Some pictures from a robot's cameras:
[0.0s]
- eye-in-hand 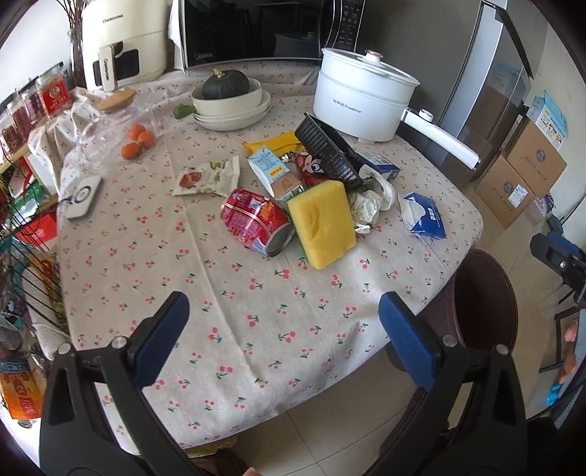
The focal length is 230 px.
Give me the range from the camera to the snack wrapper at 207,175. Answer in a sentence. Along the camera's viewing axis, the snack wrapper at 207,175 is 343 millimetres out.
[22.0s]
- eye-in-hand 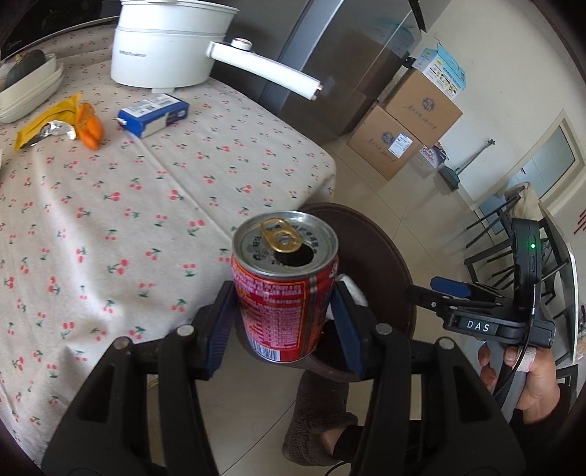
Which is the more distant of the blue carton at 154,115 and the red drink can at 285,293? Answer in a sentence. Seen from the camera, of the blue carton at 154,115 and the red drink can at 285,293 the further one is the blue carton.
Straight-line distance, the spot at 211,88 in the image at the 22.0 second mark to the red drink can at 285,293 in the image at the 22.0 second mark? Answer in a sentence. distance from the spot at 211,88 in the image at the 22.0 second mark to the red drink can at 285,293 in the image at the 22.0 second mark is roughly 444 millimetres
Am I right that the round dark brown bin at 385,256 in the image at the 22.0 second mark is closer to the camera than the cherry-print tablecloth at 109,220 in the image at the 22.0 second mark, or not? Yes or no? No.
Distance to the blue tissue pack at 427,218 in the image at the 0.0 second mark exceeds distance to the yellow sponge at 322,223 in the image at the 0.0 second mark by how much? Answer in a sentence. The difference in camera distance, the blue tissue pack at 427,218 in the image at the 0.0 second mark minus the yellow sponge at 322,223 in the image at the 0.0 second mark, is 65 millimetres.
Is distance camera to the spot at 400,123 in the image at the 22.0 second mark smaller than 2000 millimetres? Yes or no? Yes.
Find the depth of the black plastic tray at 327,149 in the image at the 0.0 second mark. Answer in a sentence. The depth at the black plastic tray at 327,149 in the image at the 0.0 second mark is 250 millimetres.
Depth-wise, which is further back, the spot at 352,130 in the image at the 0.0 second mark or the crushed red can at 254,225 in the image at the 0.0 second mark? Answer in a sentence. Of the pair the spot at 352,130 in the image at the 0.0 second mark and the crushed red can at 254,225 in the image at the 0.0 second mark, the one farther out is the spot at 352,130 in the image at the 0.0 second mark.
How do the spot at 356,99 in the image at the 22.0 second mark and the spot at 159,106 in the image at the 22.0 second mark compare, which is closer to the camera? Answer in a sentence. The spot at 356,99 in the image at the 22.0 second mark and the spot at 159,106 in the image at the 22.0 second mark differ in depth, and the closer of them is the spot at 159,106 in the image at the 22.0 second mark.
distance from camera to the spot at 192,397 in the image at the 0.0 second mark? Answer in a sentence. The spot at 192,397 in the image at the 0.0 second mark is at a depth of 169 millimetres.
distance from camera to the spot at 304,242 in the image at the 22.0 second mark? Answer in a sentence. The estimated depth of the spot at 304,242 in the image at the 22.0 second mark from the camera is 101 millimetres.
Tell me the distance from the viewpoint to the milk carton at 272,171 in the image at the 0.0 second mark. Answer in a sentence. As far as I can tell, the milk carton at 272,171 in the image at the 0.0 second mark is 276 millimetres from the camera.
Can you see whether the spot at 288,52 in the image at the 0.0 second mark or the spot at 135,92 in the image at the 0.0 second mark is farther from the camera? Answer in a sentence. Of the spot at 288,52 in the image at the 0.0 second mark and the spot at 135,92 in the image at the 0.0 second mark, the one sitting further away is the spot at 288,52 in the image at the 0.0 second mark.
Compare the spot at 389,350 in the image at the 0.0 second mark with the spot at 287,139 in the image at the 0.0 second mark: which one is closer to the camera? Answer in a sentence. Of the spot at 389,350 in the image at the 0.0 second mark and the spot at 287,139 in the image at the 0.0 second mark, nearest the camera position is the spot at 287,139 in the image at the 0.0 second mark.
